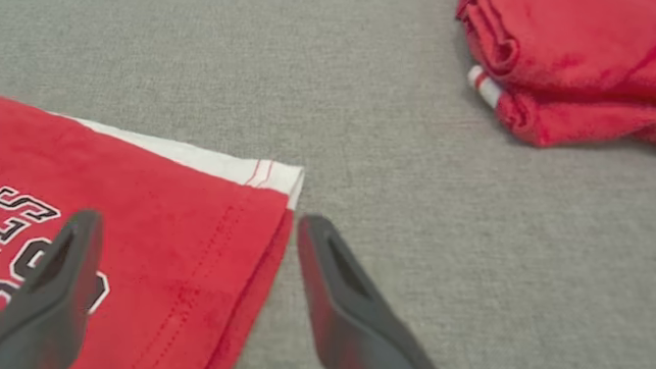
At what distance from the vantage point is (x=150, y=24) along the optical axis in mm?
265

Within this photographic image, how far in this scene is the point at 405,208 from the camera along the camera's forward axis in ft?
0.62

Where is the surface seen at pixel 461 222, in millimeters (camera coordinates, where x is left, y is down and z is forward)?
(-45, 13, 188)

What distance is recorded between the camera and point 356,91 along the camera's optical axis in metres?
0.23

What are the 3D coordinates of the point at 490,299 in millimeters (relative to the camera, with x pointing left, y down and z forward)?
(-49, 36, 169)

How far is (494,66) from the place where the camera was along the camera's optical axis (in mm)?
223

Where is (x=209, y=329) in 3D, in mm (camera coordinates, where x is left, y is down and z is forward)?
(33, 42, 138)

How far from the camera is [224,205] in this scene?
16.7cm

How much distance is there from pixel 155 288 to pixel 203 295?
15 millimetres

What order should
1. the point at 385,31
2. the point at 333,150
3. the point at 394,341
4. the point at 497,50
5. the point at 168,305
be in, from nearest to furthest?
the point at 394,341 → the point at 168,305 → the point at 333,150 → the point at 497,50 → the point at 385,31

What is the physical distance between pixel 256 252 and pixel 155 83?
114 mm

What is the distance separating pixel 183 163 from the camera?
183 mm

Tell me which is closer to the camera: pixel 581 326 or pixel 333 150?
pixel 581 326

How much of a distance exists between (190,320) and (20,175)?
0.09 m

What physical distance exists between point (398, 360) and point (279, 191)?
108mm

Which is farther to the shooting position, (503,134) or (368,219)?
(503,134)

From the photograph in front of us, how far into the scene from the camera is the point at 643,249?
0.19 metres

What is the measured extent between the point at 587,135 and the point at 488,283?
8.3 centimetres

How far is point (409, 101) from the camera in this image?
0.762 feet

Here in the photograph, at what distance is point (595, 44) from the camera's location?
0.23m

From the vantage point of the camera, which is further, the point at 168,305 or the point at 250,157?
the point at 250,157

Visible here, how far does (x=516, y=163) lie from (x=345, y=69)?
0.09 metres

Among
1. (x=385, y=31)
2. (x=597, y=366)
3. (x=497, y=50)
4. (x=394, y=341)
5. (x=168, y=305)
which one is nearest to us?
(x=394, y=341)
